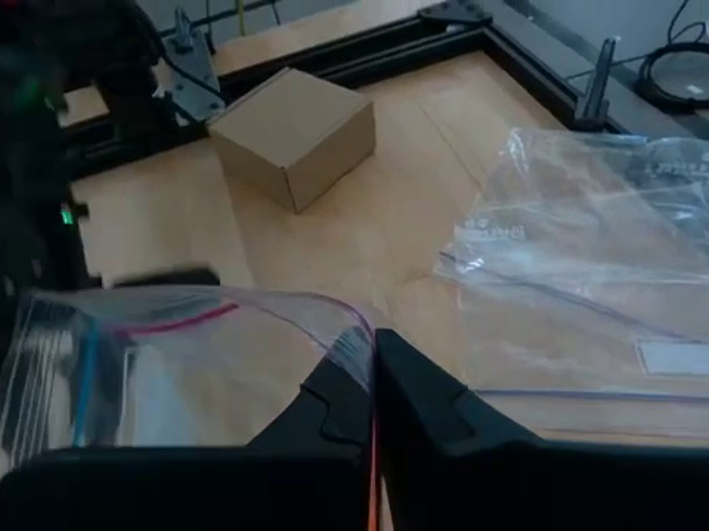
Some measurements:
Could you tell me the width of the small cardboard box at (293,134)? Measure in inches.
That'd be about 4.8 in.
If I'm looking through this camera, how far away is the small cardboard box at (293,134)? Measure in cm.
Approximately 39.2 cm.
